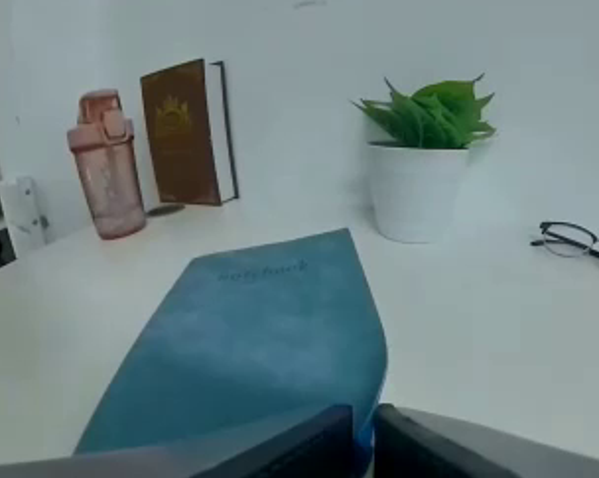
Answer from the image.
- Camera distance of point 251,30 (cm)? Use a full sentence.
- Along the camera's viewing axis, point 251,30 is 39.3 cm out.
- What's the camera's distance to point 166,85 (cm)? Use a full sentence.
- Point 166,85 is at a depth of 44.0 cm.
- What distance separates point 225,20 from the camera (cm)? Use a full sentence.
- Measured from the camera, point 225,20 is 40.8 cm away.
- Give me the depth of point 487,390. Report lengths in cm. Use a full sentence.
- From the lens, point 487,390 is about 12.5 cm away.
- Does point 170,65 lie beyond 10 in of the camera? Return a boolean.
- true
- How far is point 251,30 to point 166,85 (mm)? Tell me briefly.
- Straight-line distance, point 251,30 to point 166,85: 155 mm.
